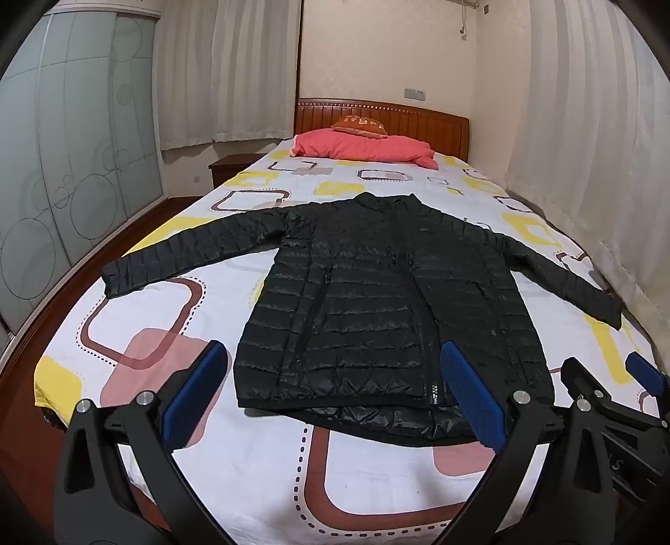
I need to know which of the spot at <194, 352> and the spot at <403, 204> is farther from the camera.
spot at <403, 204>

Point to a black quilted puffer jacket, then give the depth in millimeters.
<376, 302>, 385mm

which of the spot at <225, 194> and the wooden headboard does the camera see from farther away
wooden headboard

Less than 2000mm from the camera: is that where the red pillow @ <364, 146> is? Return a boolean.
True

Estimate depth: the orange cushion @ <360, 124>. Answer in millimeters. Digits only.
1395

How far is it from the spot at <541, 387> over to the spot at <155, 320> (millimeters)? Digits only.
607

